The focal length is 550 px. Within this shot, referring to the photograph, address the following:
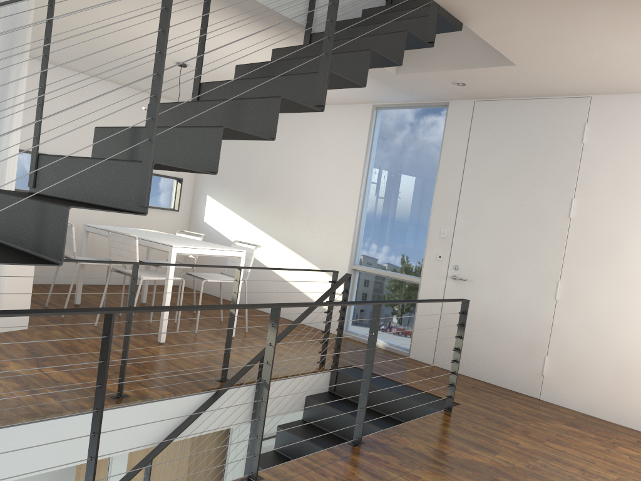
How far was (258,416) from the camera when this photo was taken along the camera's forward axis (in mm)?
2195

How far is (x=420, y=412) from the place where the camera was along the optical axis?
356 cm

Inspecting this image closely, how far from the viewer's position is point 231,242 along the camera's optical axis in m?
6.39

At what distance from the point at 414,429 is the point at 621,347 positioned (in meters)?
1.67

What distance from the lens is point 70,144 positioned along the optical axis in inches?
225

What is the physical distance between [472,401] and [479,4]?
8.02ft

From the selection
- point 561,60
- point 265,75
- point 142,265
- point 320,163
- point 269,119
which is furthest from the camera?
point 142,265

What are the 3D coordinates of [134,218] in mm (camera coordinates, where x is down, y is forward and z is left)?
(-422, 6377, 2133)

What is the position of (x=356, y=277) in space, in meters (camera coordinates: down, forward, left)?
(0.22, 5.30, -0.34)

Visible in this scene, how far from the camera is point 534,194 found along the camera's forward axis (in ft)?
13.5

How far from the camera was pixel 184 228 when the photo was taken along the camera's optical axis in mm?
6897

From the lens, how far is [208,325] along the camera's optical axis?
4.90 metres

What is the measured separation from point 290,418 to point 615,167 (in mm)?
3358

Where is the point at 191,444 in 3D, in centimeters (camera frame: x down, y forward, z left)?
(147, 430, 100)

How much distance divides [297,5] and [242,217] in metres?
3.26

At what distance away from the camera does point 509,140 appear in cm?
427

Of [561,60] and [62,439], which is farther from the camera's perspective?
[561,60]

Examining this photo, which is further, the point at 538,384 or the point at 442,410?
the point at 538,384

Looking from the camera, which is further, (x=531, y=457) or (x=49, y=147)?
(x=49, y=147)

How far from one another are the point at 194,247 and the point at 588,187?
2.86m

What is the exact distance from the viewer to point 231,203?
6.42 metres

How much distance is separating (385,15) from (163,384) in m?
2.51

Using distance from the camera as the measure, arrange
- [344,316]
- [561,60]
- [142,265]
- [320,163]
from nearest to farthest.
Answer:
1. [561,60]
2. [344,316]
3. [320,163]
4. [142,265]
